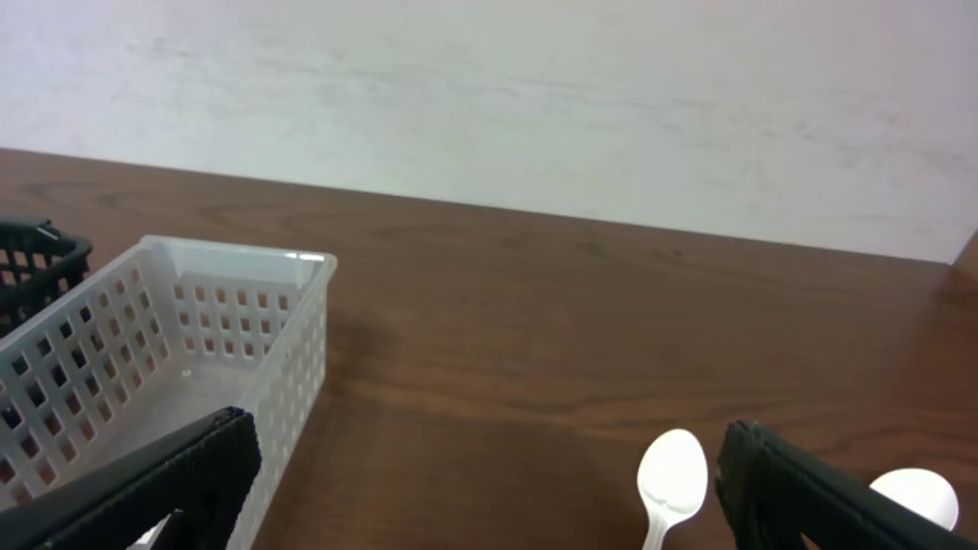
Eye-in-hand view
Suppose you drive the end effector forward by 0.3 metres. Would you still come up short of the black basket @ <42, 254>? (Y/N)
N

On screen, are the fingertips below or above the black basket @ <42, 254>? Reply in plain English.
The fingertips appear below the black basket @ <42, 254> in the photo.

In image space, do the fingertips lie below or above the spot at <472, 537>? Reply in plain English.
In the camera image, the fingertips are above the spot at <472, 537>.

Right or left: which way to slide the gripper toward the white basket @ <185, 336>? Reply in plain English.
The white basket @ <185, 336> lies to the gripper's left.

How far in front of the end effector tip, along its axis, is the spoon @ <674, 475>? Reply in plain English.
The along-axis distance from the fingertips to the spoon @ <674, 475> works out to 0.138 metres.

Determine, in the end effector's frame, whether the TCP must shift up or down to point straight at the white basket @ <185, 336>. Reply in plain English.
For pointing at the white basket @ <185, 336>, the required vertical shift in the gripper frame is down.

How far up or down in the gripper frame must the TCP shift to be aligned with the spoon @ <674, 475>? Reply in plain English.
The gripper's vertical error to the spoon @ <674, 475>, expressed in its own frame, is 0.152 metres down.

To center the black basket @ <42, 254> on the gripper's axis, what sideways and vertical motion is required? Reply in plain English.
The sideways and vertical offset from the gripper's axis to the black basket @ <42, 254> is 0.269 metres left and 0.042 metres down.

